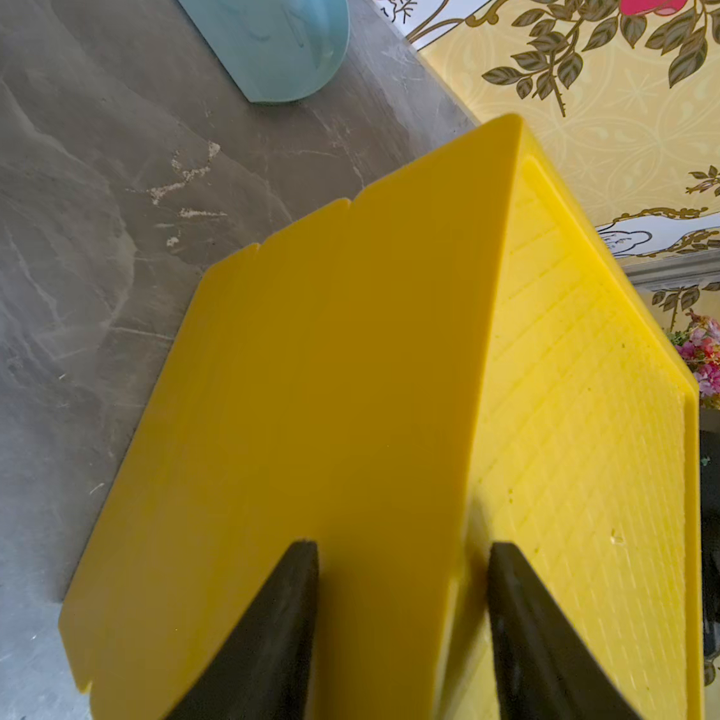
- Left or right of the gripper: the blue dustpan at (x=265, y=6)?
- Left, as far as I can tell.
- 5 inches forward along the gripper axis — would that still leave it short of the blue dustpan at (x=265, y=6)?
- yep
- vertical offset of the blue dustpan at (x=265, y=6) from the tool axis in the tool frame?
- Go 5.6 inches up.
